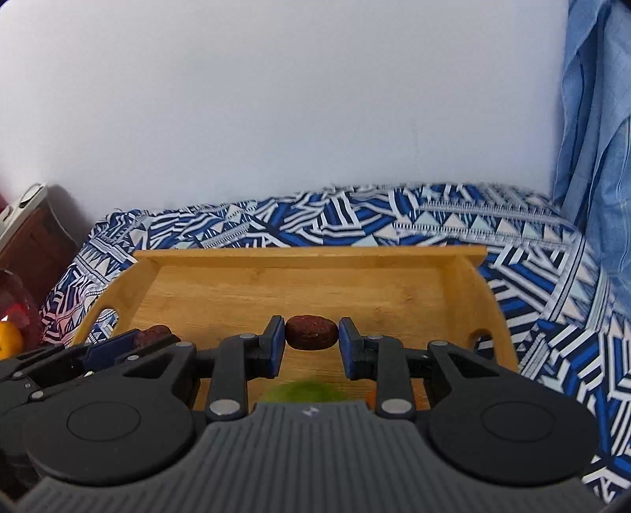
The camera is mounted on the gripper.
From the camera, how far is pixel (137,163)?
[A] 0.267 m
[B] 0.416 m
[C] 0.171 m
-> [B]
Nearer to camera: pixel (176,227), or pixel (368,29)?
[A] pixel (176,227)
[B] pixel (368,29)
-> [B]
What's the camera's distance to pixel (406,15)?
[A] 0.075 m
[B] 0.248 m
[C] 0.041 m
[D] 0.136 m
-> [B]
Tell me the distance from the viewpoint to pixel (345,283).
[A] 0.173 m
[B] 0.248 m
-> [B]
